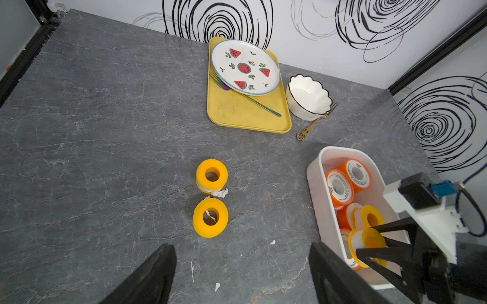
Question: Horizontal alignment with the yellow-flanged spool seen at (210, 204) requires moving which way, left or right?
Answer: left

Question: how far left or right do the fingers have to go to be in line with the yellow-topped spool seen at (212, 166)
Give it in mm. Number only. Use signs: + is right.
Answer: -56

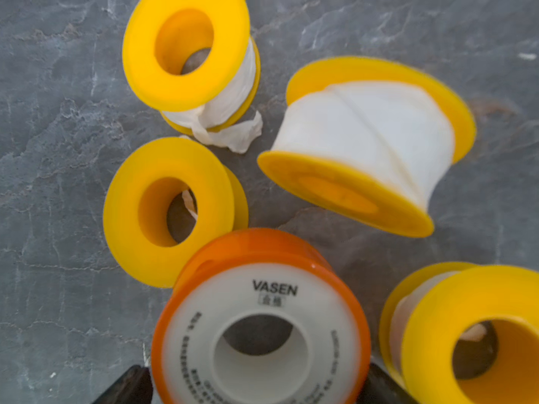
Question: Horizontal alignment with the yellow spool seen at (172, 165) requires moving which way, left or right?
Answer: left

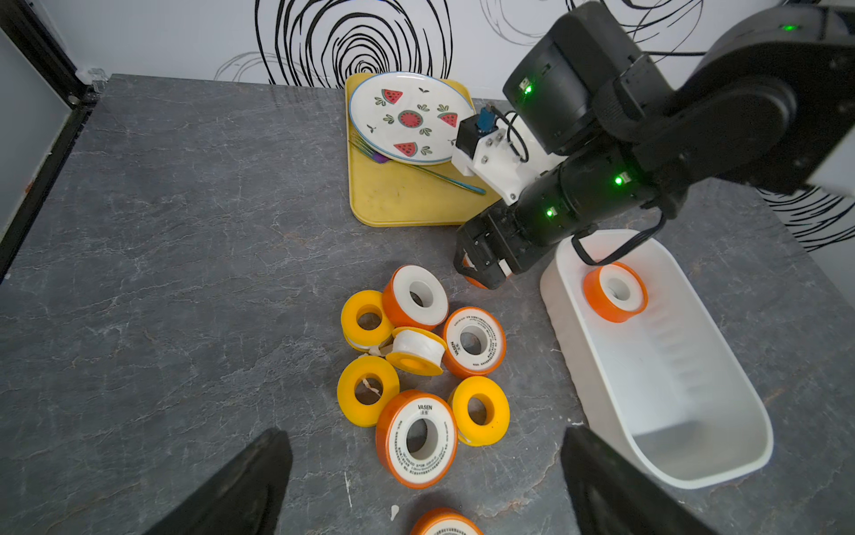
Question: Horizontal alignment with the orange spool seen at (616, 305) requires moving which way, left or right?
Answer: right

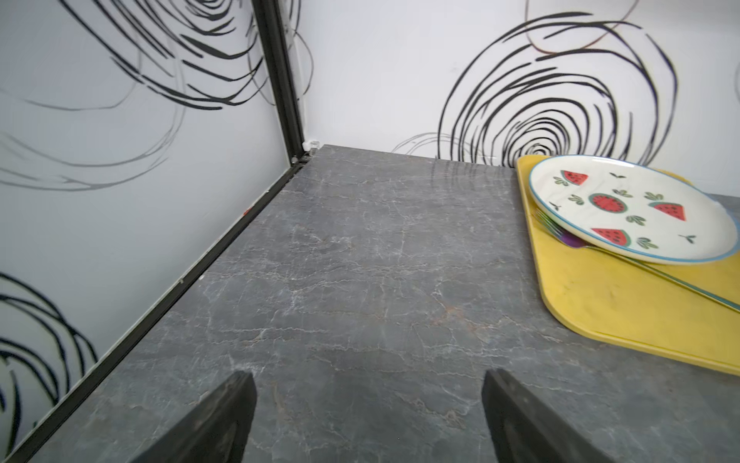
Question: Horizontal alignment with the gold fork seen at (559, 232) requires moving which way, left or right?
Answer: right

